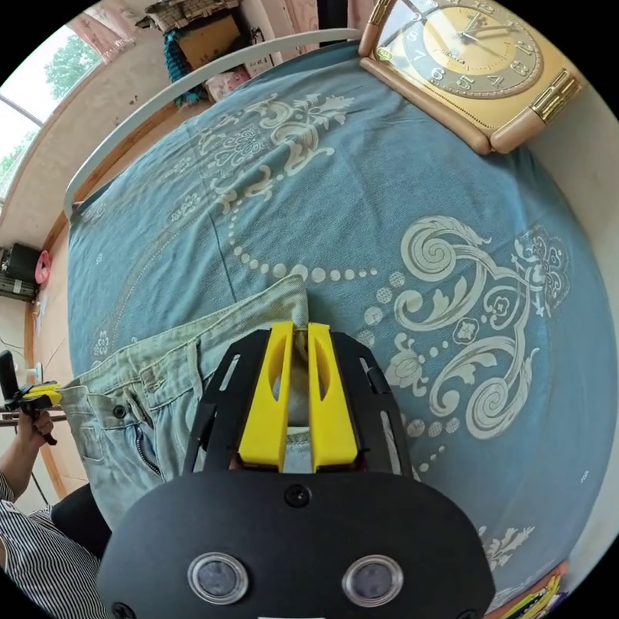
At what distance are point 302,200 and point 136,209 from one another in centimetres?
29.8

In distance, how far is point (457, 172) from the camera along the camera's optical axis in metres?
0.202

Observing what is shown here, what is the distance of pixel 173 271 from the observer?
0.235 m

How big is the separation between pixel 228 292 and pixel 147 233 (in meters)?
0.189

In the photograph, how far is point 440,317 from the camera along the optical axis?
7.13 inches

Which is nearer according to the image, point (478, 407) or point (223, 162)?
point (478, 407)

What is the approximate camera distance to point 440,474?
150 millimetres

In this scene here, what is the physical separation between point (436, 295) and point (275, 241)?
0.170 m

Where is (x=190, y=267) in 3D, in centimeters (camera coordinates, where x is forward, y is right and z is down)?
(23.1, -14.1, -5.3)

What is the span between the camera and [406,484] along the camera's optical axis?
43 millimetres

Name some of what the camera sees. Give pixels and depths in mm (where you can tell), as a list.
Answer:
- gold clock [464, 50]
- jeans [159, 409]: 191 mm
- bed [357, 209]: 213 mm

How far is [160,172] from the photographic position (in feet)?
0.933

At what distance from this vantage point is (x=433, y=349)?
0.581 feet

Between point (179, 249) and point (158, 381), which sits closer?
point (158, 381)

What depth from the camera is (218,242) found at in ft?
0.757

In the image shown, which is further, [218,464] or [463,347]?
[463,347]

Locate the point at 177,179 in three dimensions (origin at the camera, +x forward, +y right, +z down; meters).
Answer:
(0.270, -0.205, -0.214)

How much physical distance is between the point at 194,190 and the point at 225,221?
0.094 m
